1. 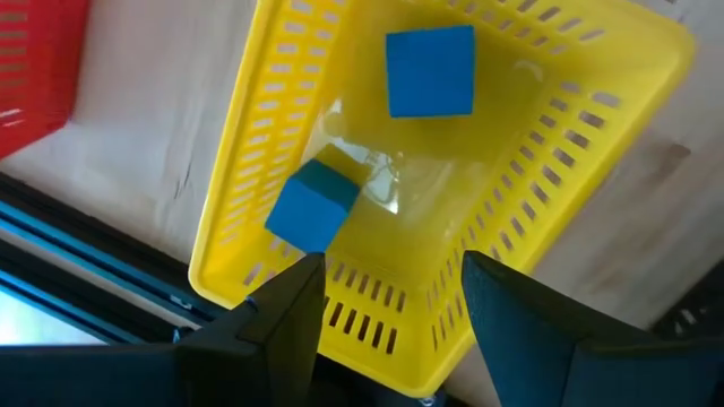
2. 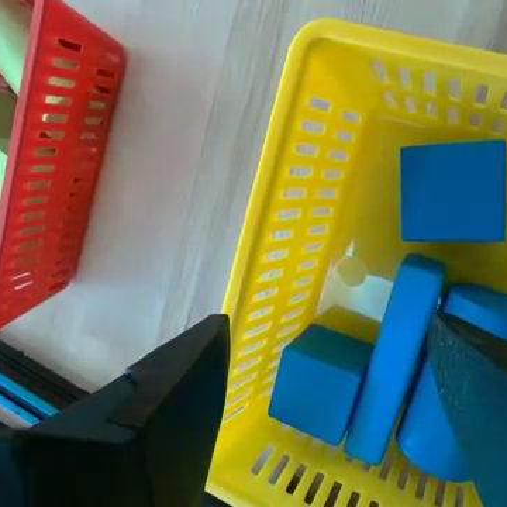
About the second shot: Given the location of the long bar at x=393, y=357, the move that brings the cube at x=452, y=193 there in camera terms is 0.014m to the left, 0.053m down and 0.019m forward.
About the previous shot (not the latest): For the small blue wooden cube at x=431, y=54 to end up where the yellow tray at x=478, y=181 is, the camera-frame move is 0.031m to the right, 0.041m down and 0.046m forward.
